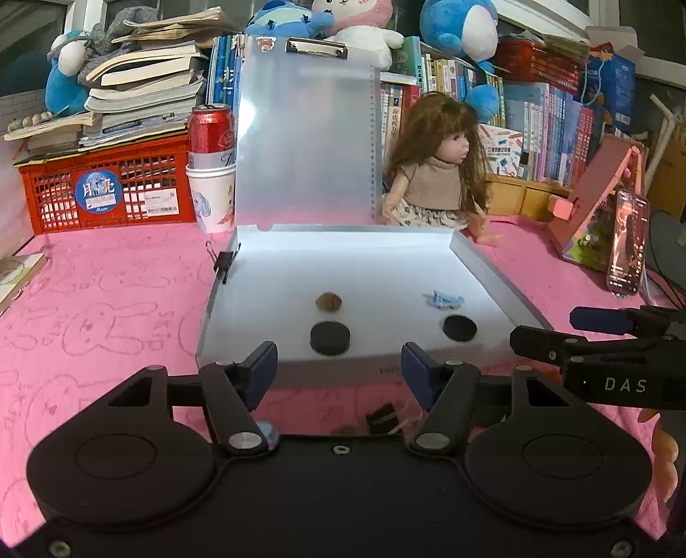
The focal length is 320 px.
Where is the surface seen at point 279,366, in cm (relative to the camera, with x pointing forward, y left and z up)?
(20.5, 4.1, -6.4)

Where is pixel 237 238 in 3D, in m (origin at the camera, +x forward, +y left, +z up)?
(0.385, 0.130, 0.040)

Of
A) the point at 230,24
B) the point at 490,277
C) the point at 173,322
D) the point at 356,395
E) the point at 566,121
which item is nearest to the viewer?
the point at 356,395

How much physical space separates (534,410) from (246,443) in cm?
6.7

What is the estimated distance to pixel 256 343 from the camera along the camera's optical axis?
0.841ft

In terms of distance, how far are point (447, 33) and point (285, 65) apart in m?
0.313

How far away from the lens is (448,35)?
45.0 centimetres

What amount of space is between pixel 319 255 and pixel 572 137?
2.277ft

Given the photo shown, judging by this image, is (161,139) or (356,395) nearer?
(356,395)

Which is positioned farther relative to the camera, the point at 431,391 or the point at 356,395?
the point at 356,395

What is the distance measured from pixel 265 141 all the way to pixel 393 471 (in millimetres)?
459

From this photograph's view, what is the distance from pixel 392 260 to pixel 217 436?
0.354 metres

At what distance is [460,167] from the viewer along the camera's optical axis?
0.474 meters

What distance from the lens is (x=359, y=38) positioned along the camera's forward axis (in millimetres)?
475

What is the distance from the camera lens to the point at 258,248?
1.297ft

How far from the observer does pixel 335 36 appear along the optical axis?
49.6cm

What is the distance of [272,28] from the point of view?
0.425 meters

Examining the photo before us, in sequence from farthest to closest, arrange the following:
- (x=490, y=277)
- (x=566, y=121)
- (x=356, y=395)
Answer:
(x=566, y=121) → (x=490, y=277) → (x=356, y=395)

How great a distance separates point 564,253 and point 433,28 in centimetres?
48.7

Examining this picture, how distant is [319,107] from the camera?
449mm

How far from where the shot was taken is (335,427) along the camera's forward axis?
0.198 meters

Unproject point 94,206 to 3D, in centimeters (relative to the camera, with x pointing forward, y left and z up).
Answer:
(43.0, 43.2, 11.3)
